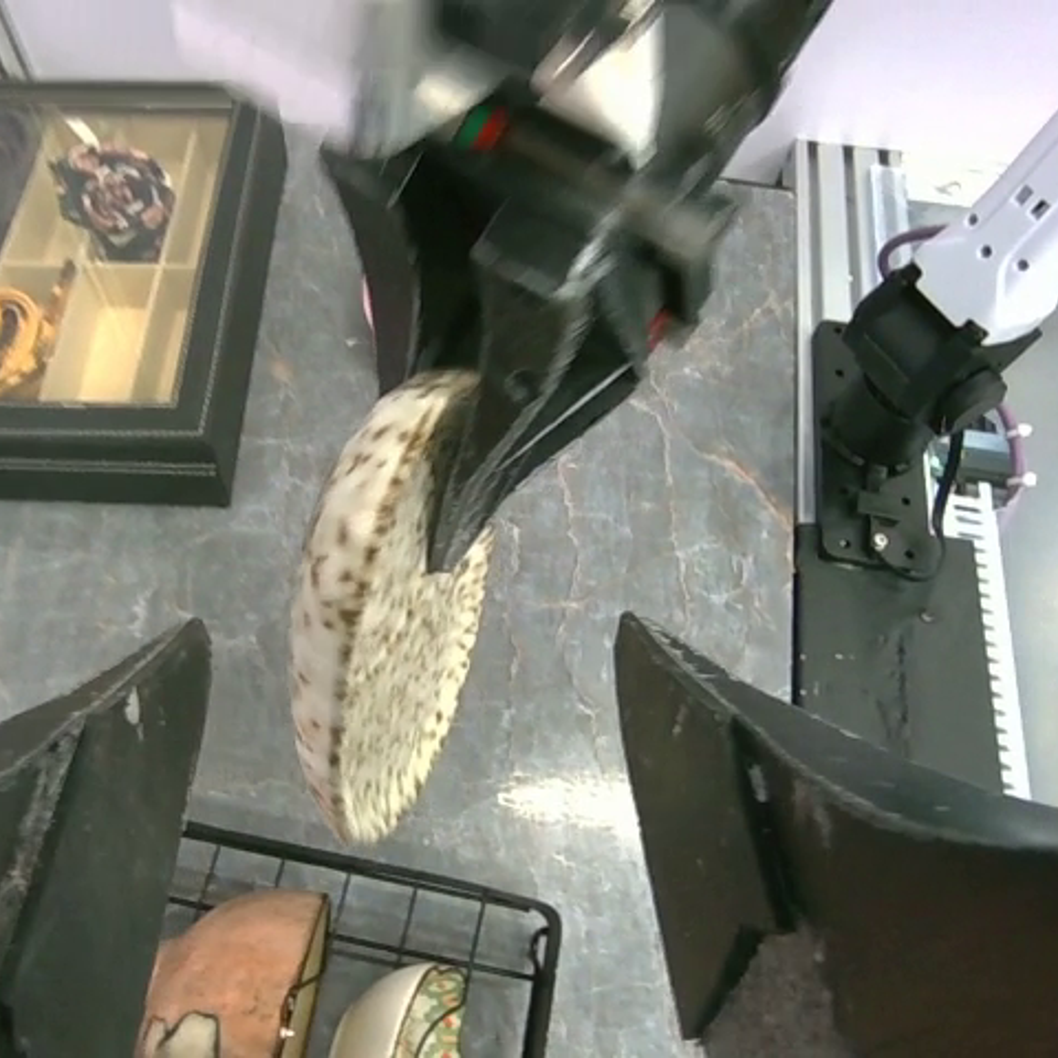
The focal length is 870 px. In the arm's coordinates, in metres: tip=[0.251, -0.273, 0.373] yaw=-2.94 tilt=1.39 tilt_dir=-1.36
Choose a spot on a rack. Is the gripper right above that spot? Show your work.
Rack: at (395, 915)
Going straight down, the gripper lands at: (448, 881)
Error right in the image ≈ -0.030 m
Error up in the image ≈ -0.011 m
Image right, in the arm's axes = (cos(yaw), sin(yaw)) = (cos(-2.94), sin(-2.94)) = (-0.980, -0.200)
Image up, in the arm's axes = (-sin(yaw), cos(yaw)) = (0.200, -0.980)
Move = error right × image right + error up × image up = -0.030 × (-0.980, -0.200) + (-0.011) × (0.200, -0.980) = (0.027, 0.017) m
Goal = tip + move = (0.251, -0.273) + (0.027, 0.017) = (0.278, -0.256) m
Length of the move = √(0.027² + 0.017²) = 0.032 m
Lined up (within 0.02 m)? 0.032 ≥ 0.02, so no
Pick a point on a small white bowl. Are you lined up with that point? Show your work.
Small white bowl: at (411, 1012)
Going straight down, the gripper lands at: (448, 881)
Error right in the image ≈ -0.017 m
Error up in the image ≈ -0.057 m
Image right, in the arm's axes = (cos(yaw), sin(yaw)) = (cos(-2.94), sin(-2.94)) = (-0.980, -0.200)
Image up, in the arm's axes = (-sin(yaw), cos(yaw)) = (0.200, -0.980)
Move = error right × image right + error up × image up = -0.017 × (-0.980, -0.200) + (-0.057) × (0.200, -0.980) = (0.005, 0.059) m
Goal = tip + move = (0.251, -0.273) + (0.005, 0.059) = (0.256, -0.214) m
Length of the move = √(0.005² + 0.059²) = 0.059 m
Lined up (within 0.02 m)? 0.059 ≥ 0.02, so no
